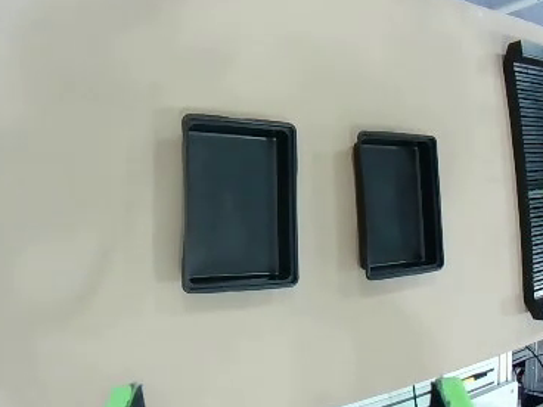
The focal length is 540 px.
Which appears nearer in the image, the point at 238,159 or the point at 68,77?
the point at 68,77

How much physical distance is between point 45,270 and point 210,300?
18.7 centimetres

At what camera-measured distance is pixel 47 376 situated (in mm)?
501

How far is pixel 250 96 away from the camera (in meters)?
0.624

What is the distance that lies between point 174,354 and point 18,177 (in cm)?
25.4

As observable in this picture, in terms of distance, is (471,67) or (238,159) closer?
(238,159)

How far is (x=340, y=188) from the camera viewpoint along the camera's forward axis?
2.215 feet

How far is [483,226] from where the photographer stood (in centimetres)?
80.0

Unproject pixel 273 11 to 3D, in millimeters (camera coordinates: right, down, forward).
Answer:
(2, -244, 645)

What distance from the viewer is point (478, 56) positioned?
0.817 m

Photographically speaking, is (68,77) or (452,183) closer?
(68,77)

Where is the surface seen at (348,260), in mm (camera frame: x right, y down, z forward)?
(100, 73, 677)

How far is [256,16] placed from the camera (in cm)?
63.2

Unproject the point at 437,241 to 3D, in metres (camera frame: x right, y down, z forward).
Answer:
(0.232, 0.051, 0.716)

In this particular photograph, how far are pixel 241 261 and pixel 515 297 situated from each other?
512mm

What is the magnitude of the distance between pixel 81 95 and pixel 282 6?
0.280 metres

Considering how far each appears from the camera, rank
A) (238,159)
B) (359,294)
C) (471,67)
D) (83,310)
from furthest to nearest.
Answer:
(471,67) > (359,294) > (238,159) > (83,310)

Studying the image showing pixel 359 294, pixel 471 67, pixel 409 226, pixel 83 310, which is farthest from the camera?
pixel 471 67

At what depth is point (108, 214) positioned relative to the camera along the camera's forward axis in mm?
542

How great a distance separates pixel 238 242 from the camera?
0.607 metres

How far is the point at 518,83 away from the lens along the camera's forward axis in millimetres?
831

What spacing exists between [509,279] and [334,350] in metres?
0.367

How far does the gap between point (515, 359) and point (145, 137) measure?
1.938m
